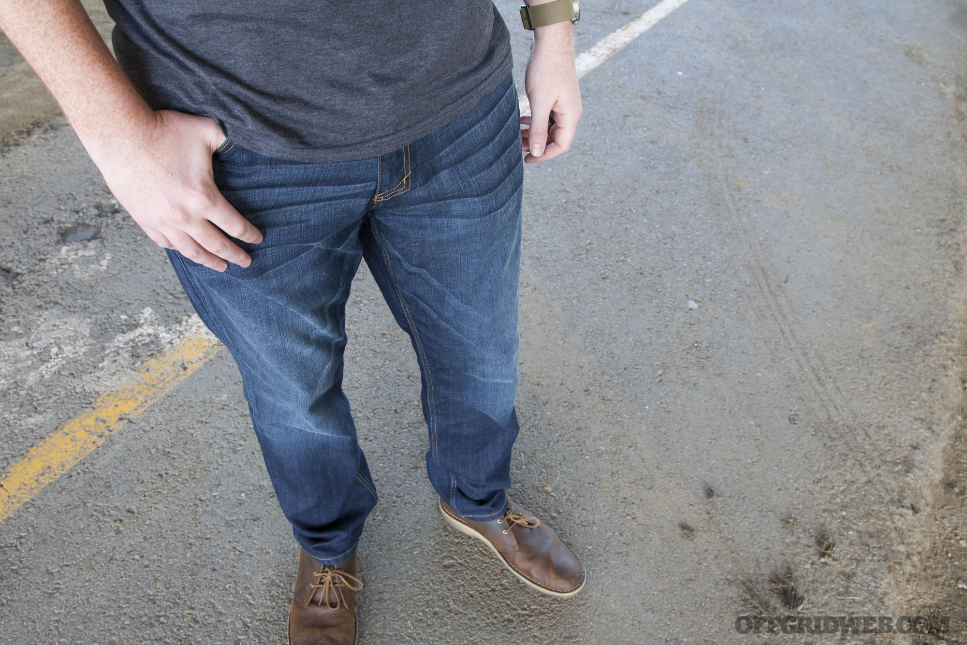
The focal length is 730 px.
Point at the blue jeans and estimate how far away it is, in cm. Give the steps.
Location: (423, 285)
Edge pixels: (330, 564), (508, 76)
Size in the image = √((508 - 330)² + (564 - 76)²) = 519 px
Actual size ≈ 69.0 cm
Depth = focal length · actual size / size in the image = 730 · 69.0 / 519 = 97.1 cm
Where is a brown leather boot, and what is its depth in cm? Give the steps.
Location: (525, 549)
Edge pixels: (440, 501), (583, 584)
Size in the image = √((583 - 440)² + (584 - 501)²) = 165 px
Actual size ≈ 30.1 cm
Depth = focal length · actual size / size in the image = 730 · 30.1 / 165 = 133.2 cm
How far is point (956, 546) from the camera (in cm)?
145.3
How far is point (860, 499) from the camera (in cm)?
151.0
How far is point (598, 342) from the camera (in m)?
1.780
